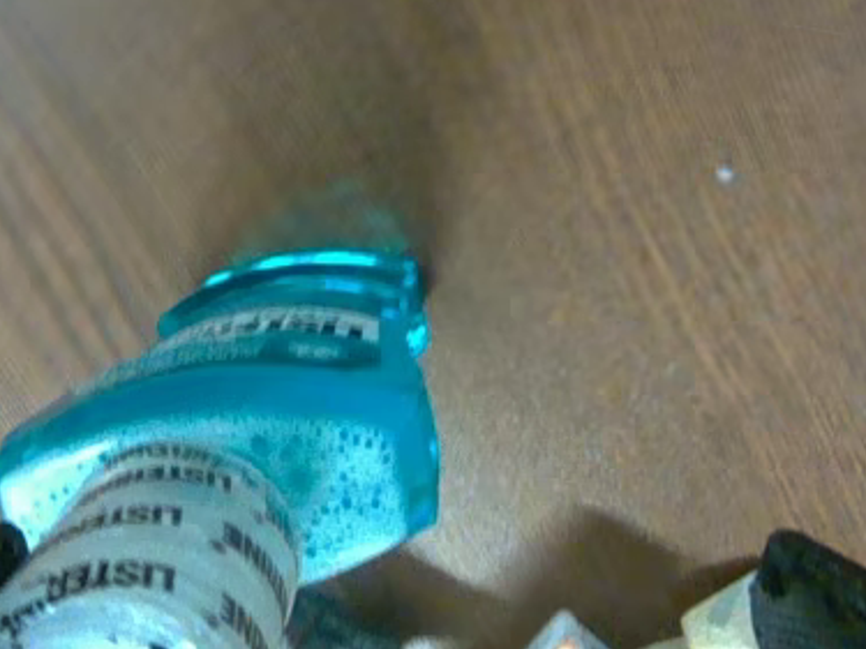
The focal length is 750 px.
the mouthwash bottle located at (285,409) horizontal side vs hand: Left.
